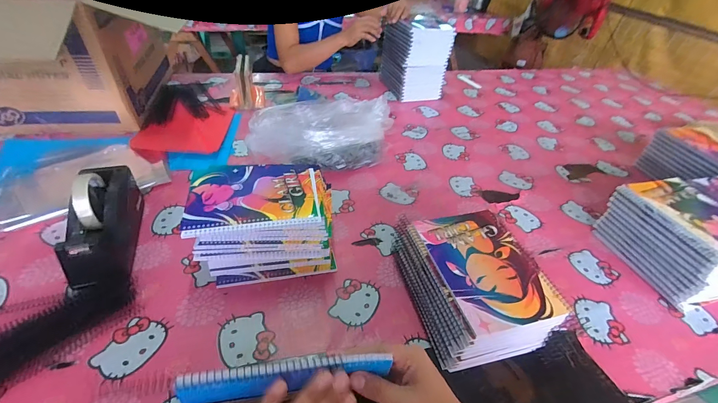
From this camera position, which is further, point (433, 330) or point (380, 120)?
point (380, 120)

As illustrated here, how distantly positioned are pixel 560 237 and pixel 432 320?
399 millimetres

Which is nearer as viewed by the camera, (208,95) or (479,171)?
(479,171)

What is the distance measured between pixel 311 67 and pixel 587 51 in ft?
5.76

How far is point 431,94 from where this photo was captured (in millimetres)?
1178

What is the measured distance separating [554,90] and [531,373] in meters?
1.28

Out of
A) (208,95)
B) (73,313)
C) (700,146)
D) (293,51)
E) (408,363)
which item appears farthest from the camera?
(293,51)

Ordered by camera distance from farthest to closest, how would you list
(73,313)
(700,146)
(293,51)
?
(293,51), (700,146), (73,313)

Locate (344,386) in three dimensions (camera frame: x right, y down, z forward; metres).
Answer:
(-0.013, 0.172, 0.307)

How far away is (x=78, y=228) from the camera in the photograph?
1.678 feet

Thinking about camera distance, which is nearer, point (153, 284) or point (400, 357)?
point (400, 357)

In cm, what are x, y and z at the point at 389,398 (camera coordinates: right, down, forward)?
(2.9, 18.9, 31.6)

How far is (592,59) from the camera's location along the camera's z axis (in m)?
2.03

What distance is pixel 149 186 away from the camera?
2.294 ft

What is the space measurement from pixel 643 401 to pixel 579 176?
563 millimetres

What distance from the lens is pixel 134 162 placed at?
760 millimetres

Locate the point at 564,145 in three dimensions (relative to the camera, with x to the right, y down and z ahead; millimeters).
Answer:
(630, -172, 1011)

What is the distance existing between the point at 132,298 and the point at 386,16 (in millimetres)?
1061

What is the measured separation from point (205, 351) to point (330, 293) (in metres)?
0.20

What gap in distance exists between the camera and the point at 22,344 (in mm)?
437

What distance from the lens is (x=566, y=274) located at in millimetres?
641

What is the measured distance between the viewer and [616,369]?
494 mm

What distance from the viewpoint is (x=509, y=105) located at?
3.986 ft
